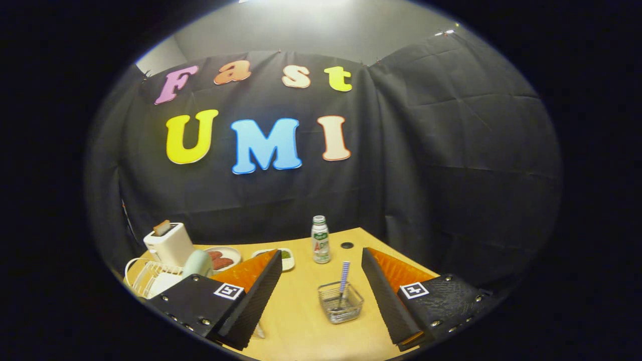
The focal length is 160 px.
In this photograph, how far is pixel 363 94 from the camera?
0.96 metres

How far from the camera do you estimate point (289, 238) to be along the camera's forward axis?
0.82 meters

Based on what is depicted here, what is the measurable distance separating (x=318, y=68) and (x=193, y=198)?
3.784ft

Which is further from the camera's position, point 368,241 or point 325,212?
point 325,212

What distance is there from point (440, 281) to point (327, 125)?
3.114ft

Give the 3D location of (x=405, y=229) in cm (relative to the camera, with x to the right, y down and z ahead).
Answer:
(48.0, 29.3, 86.6)

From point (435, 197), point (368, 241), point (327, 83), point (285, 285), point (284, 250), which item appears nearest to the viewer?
point (285, 285)

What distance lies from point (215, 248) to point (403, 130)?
118.6 centimetres

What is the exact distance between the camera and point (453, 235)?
1.951 feet

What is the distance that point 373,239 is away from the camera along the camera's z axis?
0.64 m

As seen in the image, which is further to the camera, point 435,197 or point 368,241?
point 435,197

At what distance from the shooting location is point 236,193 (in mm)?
704

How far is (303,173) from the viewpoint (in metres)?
0.85

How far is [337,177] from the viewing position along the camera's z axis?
918 millimetres

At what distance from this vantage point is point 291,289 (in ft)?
1.23

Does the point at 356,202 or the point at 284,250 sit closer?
the point at 284,250

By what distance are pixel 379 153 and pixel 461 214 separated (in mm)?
650

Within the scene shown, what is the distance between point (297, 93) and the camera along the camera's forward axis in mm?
793

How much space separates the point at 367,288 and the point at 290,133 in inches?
32.97

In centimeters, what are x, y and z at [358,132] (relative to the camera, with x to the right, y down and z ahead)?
(20.7, -38.5, 94.9)

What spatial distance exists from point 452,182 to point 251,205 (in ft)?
3.23

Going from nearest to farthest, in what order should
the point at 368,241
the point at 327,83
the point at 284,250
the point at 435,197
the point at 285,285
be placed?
the point at 285,285 < the point at 284,250 < the point at 368,241 < the point at 435,197 < the point at 327,83

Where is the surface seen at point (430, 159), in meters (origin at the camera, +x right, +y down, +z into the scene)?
(0.546, -0.163, 0.718)
